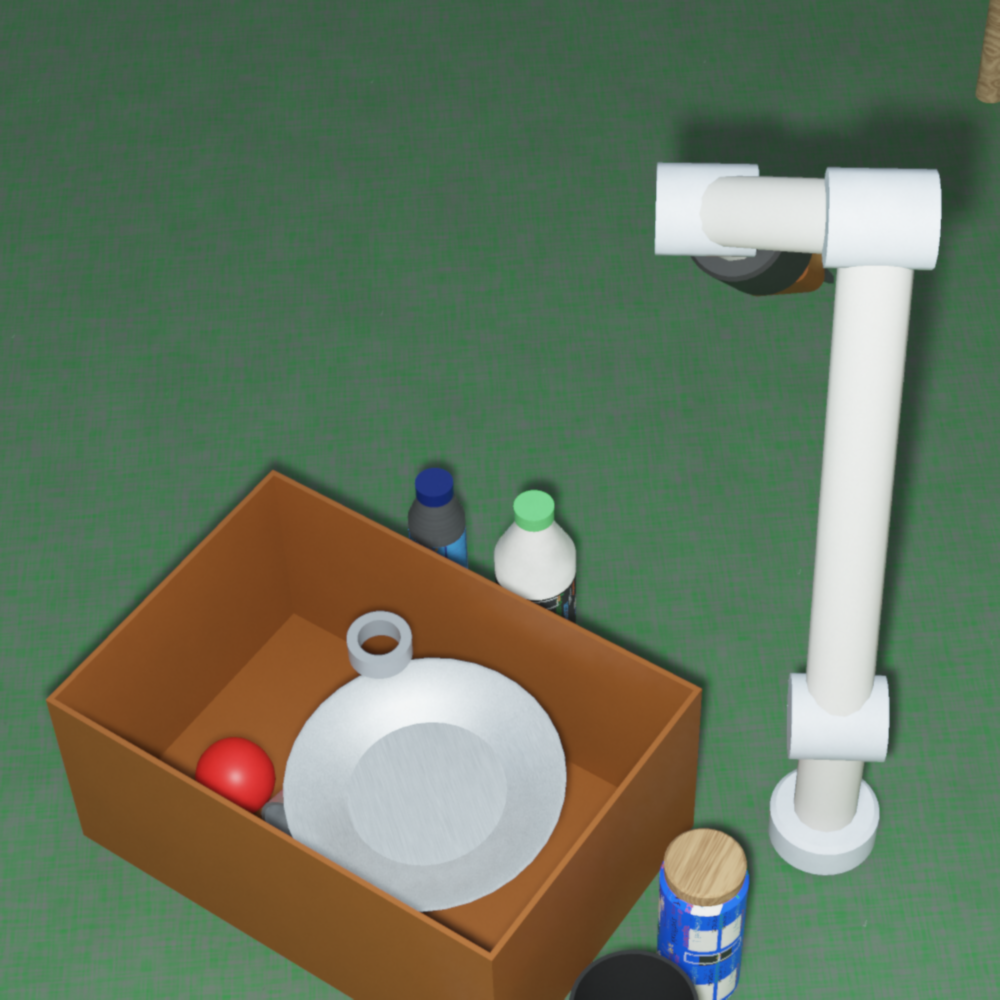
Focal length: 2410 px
(1) How far is the jar at (704, 910) to the plate at (427, 781)?
Solution: 0.24 m
(2) How far is point (448, 6) to point (822, 518)?
Solution: 1.07 m
(3) How far is point (517, 353) to point (758, 180)?
Solution: 0.63 m
